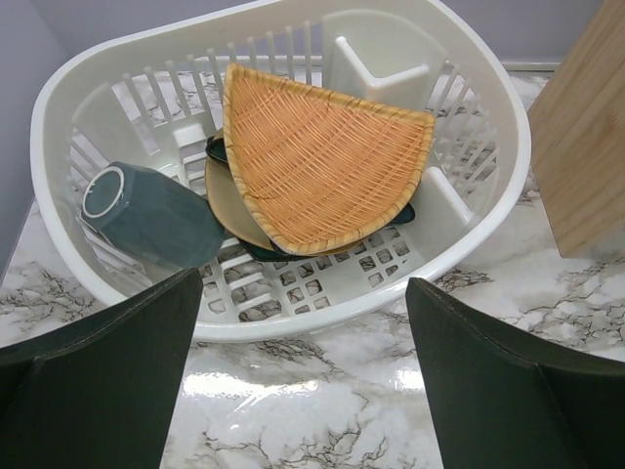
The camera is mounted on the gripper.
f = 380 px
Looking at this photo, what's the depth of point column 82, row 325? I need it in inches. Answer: 3.8 in
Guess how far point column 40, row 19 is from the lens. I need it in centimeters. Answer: 53.9 cm
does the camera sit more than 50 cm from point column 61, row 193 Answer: no
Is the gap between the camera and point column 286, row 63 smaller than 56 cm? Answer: yes
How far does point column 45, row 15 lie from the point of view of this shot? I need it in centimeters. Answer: 54.0 cm
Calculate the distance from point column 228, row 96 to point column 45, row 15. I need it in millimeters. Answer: 378 mm
